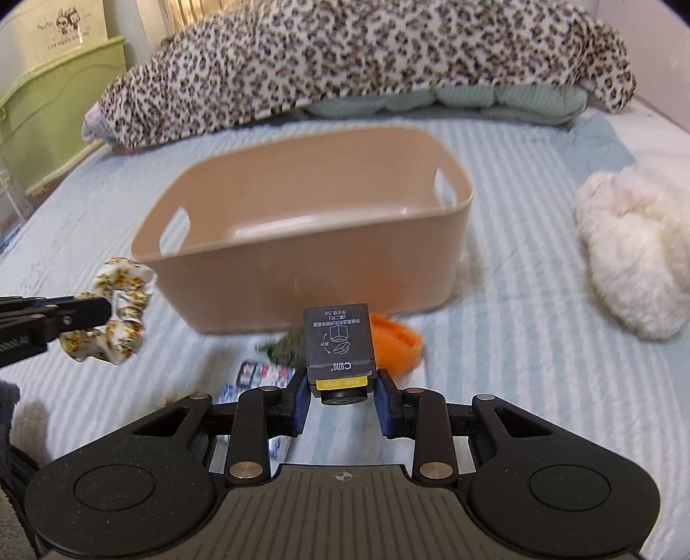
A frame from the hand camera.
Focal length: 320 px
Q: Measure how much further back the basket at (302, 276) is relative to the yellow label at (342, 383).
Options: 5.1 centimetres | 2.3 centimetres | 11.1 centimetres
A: 11.1 centimetres
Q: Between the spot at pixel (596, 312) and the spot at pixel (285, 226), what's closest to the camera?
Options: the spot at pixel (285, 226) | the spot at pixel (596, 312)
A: the spot at pixel (596, 312)
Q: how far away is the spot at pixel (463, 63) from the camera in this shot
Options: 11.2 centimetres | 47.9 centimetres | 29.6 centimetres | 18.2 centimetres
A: 47.9 centimetres
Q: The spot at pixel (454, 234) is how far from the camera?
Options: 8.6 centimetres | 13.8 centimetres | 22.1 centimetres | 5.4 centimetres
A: 22.1 centimetres
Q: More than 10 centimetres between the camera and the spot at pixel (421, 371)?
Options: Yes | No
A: Yes
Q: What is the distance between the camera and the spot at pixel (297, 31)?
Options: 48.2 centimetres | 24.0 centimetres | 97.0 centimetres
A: 48.2 centimetres
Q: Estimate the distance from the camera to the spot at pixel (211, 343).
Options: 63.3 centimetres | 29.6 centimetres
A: 29.6 centimetres
